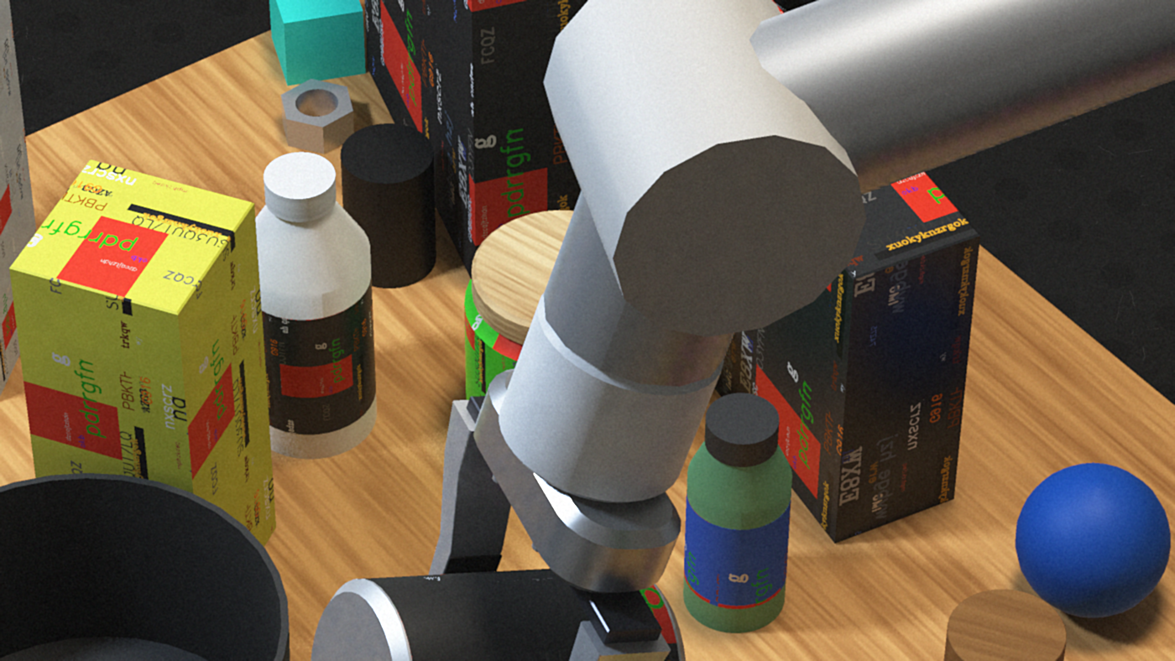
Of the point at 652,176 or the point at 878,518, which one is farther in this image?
the point at 878,518

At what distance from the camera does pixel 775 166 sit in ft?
3.83

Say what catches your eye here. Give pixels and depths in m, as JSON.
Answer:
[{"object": "block", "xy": [318, 39], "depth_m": 1.901}, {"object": "bottle", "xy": [738, 517], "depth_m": 1.605}]

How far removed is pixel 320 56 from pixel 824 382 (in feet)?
1.25

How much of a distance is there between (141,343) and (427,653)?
0.30 metres

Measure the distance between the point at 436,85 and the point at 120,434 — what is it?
288 mm

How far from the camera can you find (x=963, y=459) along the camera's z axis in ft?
5.67

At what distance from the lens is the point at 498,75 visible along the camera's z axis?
1.73m

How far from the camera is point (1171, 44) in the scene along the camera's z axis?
3.893ft

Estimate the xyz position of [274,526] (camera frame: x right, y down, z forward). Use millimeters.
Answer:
(-135, 84, 1691)

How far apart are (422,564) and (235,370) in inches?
5.46

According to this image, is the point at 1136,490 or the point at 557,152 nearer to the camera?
the point at 1136,490

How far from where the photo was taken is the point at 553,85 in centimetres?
122.6

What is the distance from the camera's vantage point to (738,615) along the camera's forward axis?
1645 mm

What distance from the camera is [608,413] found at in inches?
48.55

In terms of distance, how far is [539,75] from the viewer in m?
1.73

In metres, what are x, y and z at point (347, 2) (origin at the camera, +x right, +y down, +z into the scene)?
(-0.116, -0.159, 1.901)

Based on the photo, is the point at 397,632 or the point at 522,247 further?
the point at 522,247
